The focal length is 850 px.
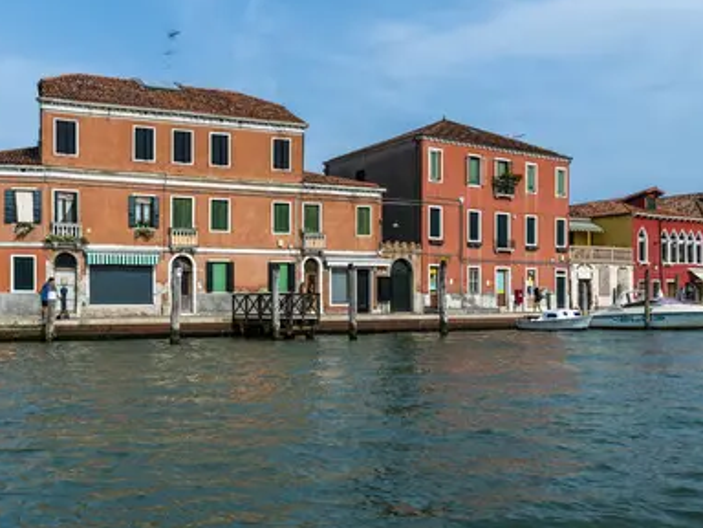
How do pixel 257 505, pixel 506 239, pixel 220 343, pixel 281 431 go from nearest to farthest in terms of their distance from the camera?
1. pixel 257 505
2. pixel 281 431
3. pixel 220 343
4. pixel 506 239

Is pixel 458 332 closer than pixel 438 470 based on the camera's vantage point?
No

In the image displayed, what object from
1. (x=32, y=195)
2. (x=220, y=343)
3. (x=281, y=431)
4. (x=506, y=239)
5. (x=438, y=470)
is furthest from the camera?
(x=506, y=239)

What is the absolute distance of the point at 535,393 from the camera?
13483mm

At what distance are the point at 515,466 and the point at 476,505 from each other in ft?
4.82

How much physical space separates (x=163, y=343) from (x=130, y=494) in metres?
17.9

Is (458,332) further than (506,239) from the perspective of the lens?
No

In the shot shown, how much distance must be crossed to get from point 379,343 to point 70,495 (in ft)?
60.8

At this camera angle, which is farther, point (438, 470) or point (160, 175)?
point (160, 175)

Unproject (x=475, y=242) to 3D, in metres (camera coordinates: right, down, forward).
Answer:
(5.55, -0.94, 37.91)

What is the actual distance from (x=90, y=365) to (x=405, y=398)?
26.1ft

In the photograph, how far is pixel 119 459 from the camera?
8295 millimetres

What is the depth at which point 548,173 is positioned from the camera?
40.5 meters

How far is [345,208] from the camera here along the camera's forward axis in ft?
112

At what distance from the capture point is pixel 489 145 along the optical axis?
38.6 metres

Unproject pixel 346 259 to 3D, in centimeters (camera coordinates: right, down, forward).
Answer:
(-18, -18, 3411)

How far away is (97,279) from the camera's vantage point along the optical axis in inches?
1187

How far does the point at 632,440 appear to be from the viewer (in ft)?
30.5

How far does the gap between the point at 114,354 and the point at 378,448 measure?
42.7ft

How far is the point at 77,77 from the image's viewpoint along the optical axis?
102 ft

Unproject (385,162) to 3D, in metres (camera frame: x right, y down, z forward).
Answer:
(1.57, -4.68, 39.19)

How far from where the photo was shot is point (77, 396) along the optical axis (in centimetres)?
1279

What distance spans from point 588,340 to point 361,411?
1811cm
